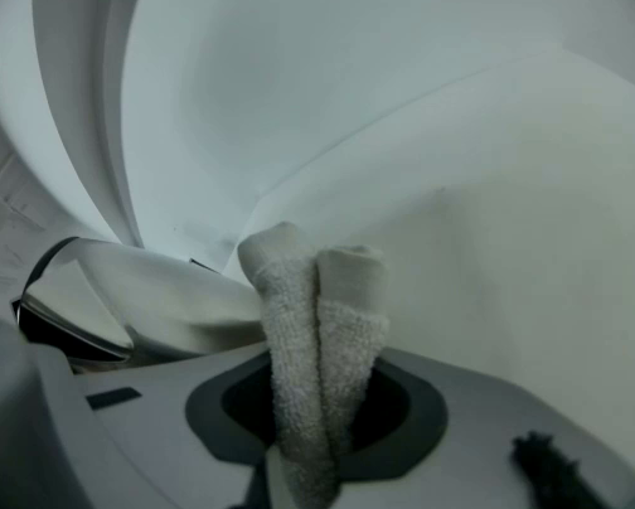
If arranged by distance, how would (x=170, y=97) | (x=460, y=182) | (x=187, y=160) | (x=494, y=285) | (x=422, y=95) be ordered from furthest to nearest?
(x=187, y=160)
(x=170, y=97)
(x=422, y=95)
(x=460, y=182)
(x=494, y=285)

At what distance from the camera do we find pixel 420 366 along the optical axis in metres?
0.069

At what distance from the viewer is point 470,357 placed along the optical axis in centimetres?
8.1

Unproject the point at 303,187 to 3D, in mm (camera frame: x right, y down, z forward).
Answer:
(-28, -130, 353)

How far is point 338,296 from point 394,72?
13.09 inches

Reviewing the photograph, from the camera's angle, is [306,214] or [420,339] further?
[306,214]

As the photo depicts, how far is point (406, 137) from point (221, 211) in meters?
0.735

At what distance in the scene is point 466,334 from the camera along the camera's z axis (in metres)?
0.088

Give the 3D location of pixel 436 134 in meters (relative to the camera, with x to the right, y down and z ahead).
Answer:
(0.131, -0.131, 0.164)

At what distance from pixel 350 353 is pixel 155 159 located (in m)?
0.828

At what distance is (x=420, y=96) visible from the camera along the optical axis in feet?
0.713

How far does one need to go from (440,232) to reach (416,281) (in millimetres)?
42

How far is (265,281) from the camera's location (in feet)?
0.279

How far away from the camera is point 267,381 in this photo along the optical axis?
7.4 centimetres

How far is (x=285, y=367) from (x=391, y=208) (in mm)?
159

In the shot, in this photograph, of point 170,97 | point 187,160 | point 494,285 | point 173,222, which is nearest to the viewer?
point 494,285

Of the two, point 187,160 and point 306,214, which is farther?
point 187,160

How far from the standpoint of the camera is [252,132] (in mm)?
366

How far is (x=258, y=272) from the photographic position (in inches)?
3.44

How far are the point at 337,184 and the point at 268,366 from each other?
24.7 centimetres

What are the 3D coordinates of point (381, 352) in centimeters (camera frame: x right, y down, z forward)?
(2.9, 4.5, 8.1)

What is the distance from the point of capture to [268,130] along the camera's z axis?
13.95 inches

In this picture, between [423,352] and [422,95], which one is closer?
[423,352]
